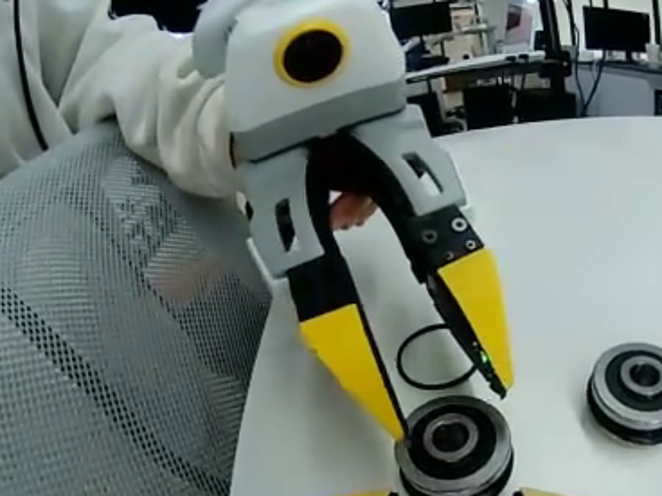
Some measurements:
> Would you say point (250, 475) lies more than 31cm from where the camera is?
No.
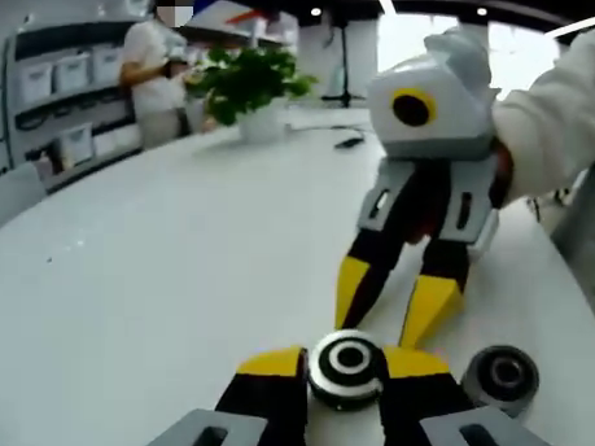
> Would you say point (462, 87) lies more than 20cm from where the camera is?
No.
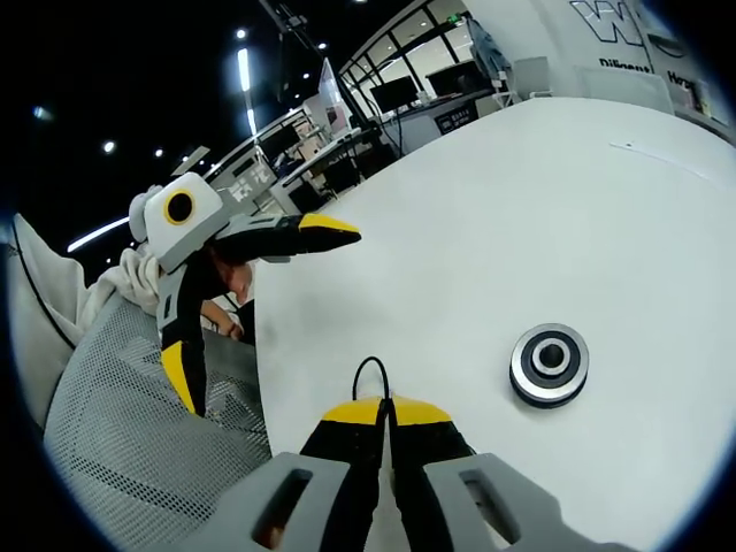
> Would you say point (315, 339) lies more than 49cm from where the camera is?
No.
